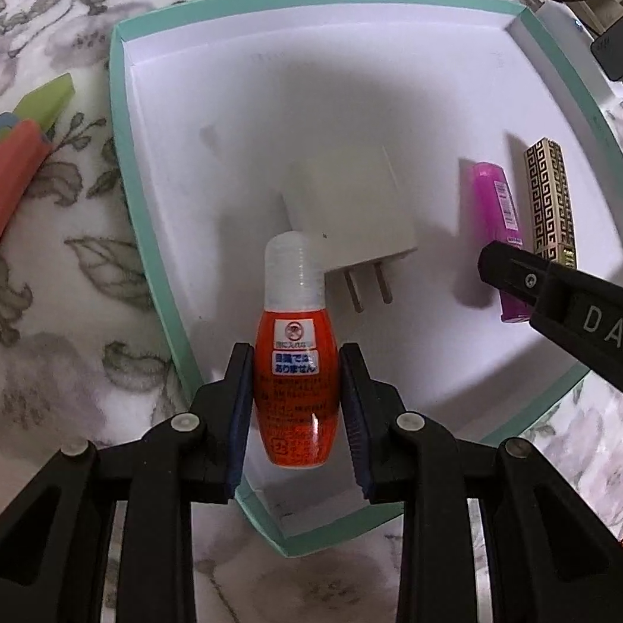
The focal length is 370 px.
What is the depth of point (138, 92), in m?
0.15
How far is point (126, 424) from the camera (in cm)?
12.2
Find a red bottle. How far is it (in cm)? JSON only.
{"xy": [295, 350], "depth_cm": 10.2}
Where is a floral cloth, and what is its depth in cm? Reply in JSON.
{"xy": [51, 331], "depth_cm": 12.5}
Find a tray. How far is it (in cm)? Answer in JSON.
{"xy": [233, 87], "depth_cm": 15.8}
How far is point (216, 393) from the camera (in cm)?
9.0
